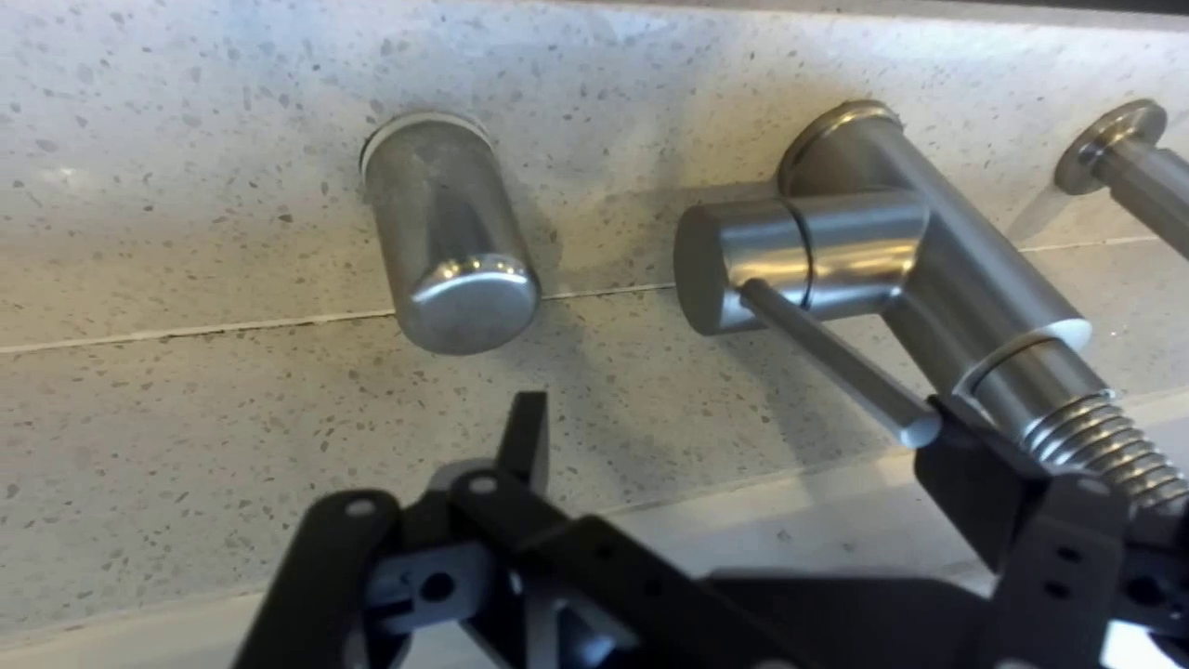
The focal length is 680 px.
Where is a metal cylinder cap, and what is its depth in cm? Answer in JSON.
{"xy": [451, 232], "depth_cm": 19.0}
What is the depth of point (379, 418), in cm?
24.5
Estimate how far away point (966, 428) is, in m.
0.14
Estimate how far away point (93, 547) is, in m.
0.20
